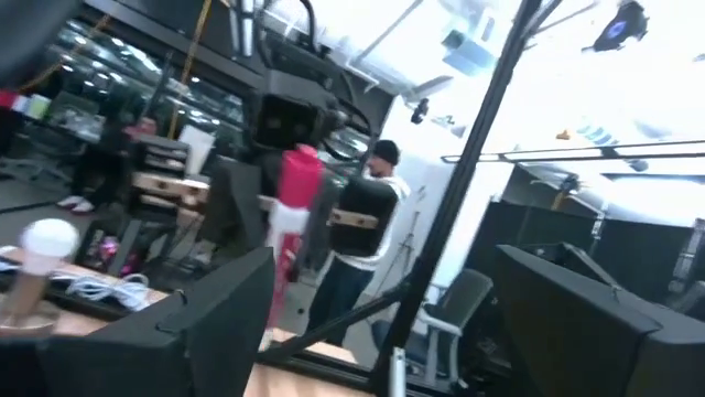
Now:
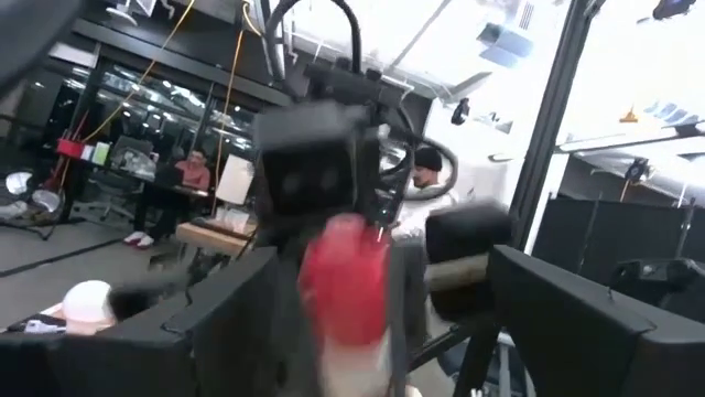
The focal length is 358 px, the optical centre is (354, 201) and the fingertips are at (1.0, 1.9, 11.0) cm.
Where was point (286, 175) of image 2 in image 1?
[269, 117]
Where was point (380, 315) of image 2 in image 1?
[311, 199]
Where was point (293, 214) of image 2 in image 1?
[267, 144]
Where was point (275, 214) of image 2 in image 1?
[255, 140]
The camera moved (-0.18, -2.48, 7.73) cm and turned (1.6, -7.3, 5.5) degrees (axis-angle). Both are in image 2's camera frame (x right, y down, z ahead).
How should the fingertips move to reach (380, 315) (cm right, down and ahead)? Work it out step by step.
Same point in image 1: (311, 199)
Lens distortion: small
Corrected for the turn = (311, 199) rotated by (-1.6, 7.3, -5.5) degrees = (357, 211)
Shift in y = 211 − 315 = -104 px
Pixels from centre = 211 − 201 = 10 px
Depth = (focal length × move down − pixels from centre × move ahead) / shift = (358 × (-2.48) − 10 × 7.73) / (-104) = (-887.84 − 77.3) / (-104) = -965.14 / (-104) = 9.3 cm
Right of the camera = (x − centre x) × depth / focal length = (380 − 354) × 9.3 / 358 = 0.7 cm
Down from the camera = (y − centre y) × depth / focal length = (315 − 201) × 9.3 / 358 = 3.0 cm
From the fingertips = (right, down, depth) − fingertips = (0.7, 3.0, 9.3) − (1.0, 1.9, 11.0) = (-0.3, 1.1, -1.7) cm
Between the fingers? yes
